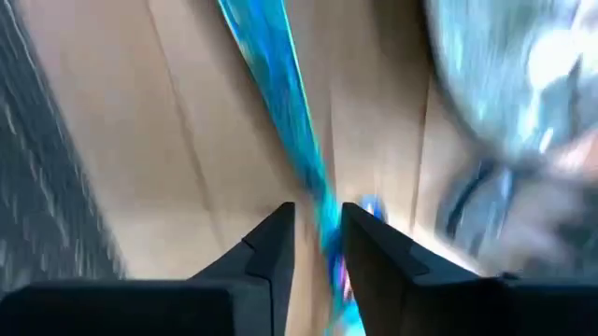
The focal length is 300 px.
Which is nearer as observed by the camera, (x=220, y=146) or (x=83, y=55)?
(x=83, y=55)

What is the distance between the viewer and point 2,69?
0.207 feet

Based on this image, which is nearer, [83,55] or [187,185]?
[83,55]

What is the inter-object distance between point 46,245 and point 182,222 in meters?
0.035

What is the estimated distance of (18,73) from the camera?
6.4cm

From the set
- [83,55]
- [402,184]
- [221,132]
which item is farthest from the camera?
[402,184]

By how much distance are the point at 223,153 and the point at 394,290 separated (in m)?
0.061

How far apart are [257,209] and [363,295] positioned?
46 millimetres

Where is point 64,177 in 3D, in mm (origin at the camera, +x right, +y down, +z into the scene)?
(-60, 2, 77)

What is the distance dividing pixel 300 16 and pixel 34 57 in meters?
0.065

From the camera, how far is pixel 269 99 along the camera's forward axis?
9.0 centimetres

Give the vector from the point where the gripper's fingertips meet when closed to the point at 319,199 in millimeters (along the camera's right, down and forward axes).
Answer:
(-3, -7, 7)

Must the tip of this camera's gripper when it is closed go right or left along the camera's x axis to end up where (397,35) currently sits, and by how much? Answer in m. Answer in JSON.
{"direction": "right", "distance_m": 0.024}

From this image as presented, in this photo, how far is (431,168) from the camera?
141mm

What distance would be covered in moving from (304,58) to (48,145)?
71 mm

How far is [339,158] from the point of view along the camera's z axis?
0.115 metres

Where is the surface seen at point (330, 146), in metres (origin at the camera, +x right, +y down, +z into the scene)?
(0.011, -0.009, 0.111)

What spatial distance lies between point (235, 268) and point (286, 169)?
1.98 inches

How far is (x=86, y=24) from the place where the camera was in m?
0.066

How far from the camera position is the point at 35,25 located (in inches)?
2.48

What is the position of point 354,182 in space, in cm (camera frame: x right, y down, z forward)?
(2.3, 0.5, 12.4)

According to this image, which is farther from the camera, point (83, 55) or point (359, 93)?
point (359, 93)

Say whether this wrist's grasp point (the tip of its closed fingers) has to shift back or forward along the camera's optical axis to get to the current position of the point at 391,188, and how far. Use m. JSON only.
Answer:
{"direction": "forward", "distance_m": 0.028}

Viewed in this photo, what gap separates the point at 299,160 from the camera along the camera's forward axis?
106mm

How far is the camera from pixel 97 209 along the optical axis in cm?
8.3

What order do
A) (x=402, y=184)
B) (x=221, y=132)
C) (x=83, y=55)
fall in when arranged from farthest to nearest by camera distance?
(x=402, y=184) > (x=221, y=132) > (x=83, y=55)

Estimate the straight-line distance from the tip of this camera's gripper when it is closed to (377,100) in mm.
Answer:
48
